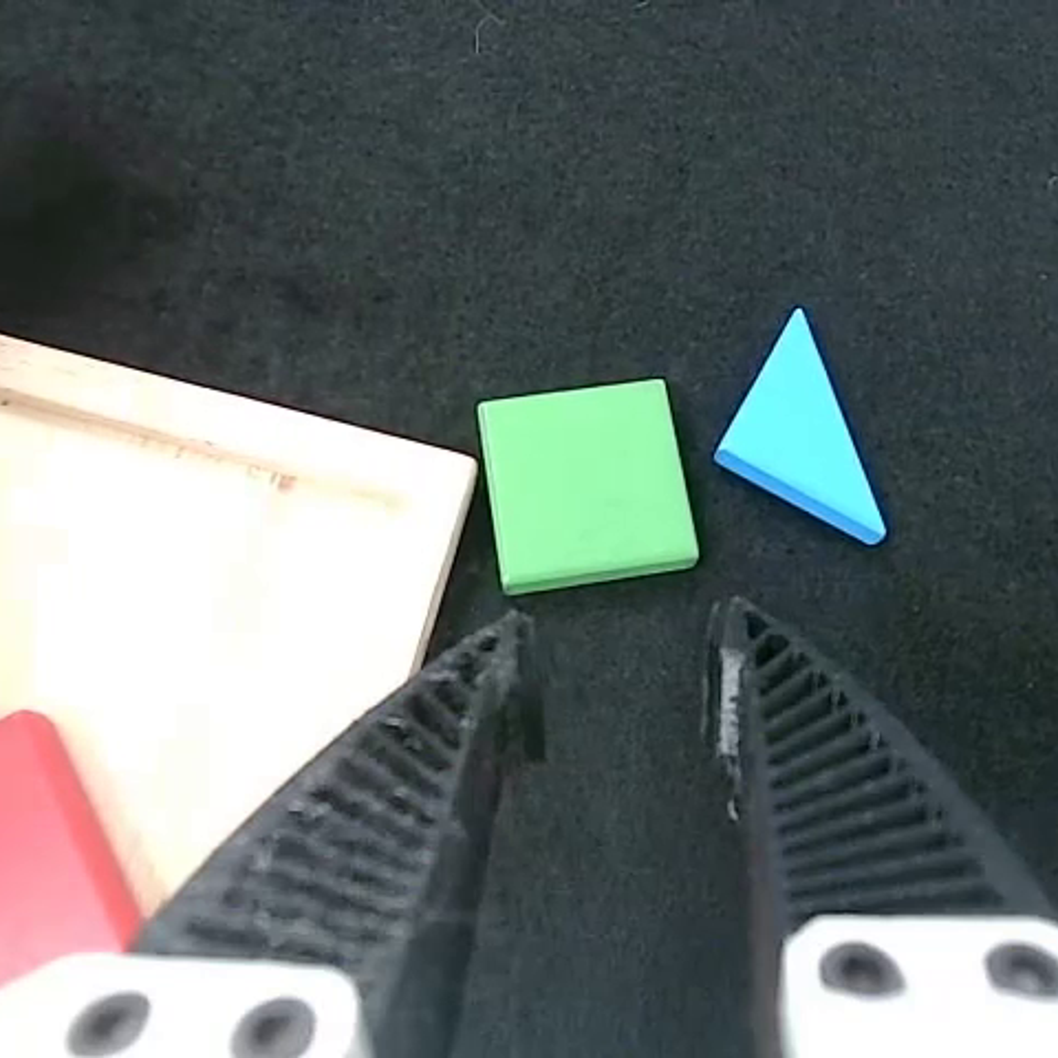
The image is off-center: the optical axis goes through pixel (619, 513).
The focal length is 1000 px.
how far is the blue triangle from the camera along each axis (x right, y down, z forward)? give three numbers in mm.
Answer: (31, -13, 185)
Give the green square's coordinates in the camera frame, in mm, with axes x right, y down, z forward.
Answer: (-6, -5, 180)
